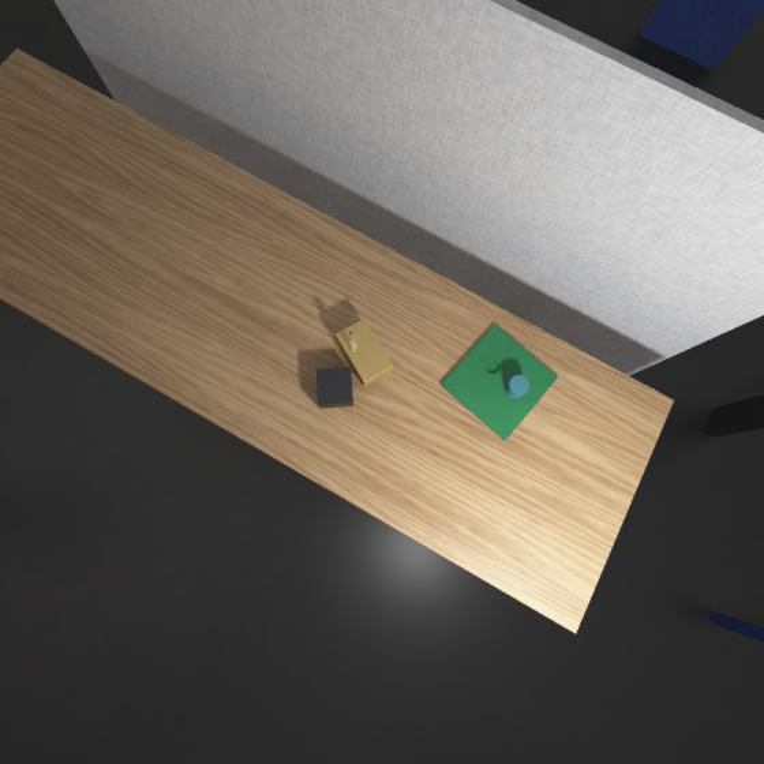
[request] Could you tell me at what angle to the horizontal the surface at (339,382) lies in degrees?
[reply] 0°.
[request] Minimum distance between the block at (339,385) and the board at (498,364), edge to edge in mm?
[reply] 190 mm.
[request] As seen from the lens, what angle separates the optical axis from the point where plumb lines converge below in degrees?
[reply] 13°.
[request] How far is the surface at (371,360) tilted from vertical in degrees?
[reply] 90°.
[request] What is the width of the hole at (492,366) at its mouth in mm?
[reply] 31 mm.
